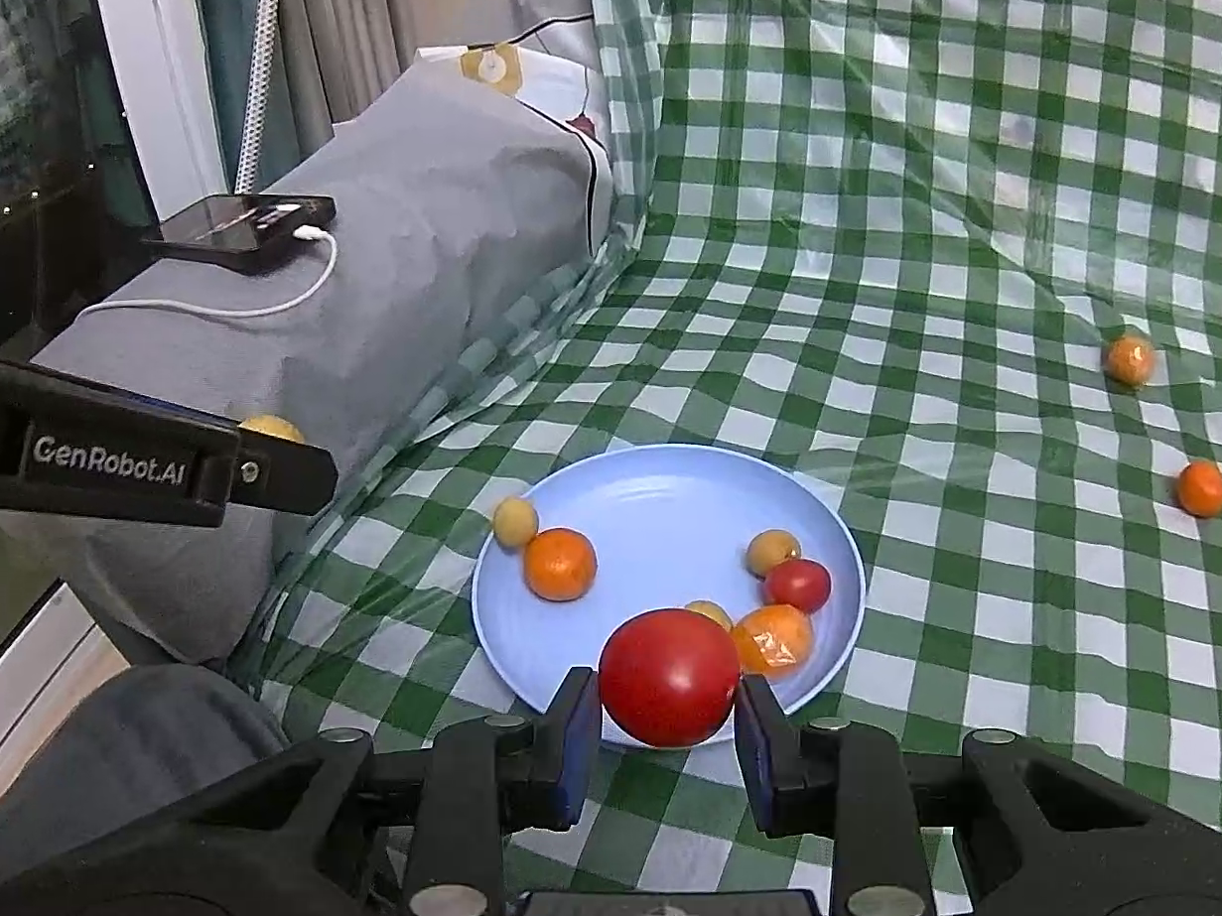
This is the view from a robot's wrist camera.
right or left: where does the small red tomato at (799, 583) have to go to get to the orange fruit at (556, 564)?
Left

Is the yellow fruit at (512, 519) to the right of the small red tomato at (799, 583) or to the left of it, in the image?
Left

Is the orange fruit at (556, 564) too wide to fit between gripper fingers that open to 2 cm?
Yes

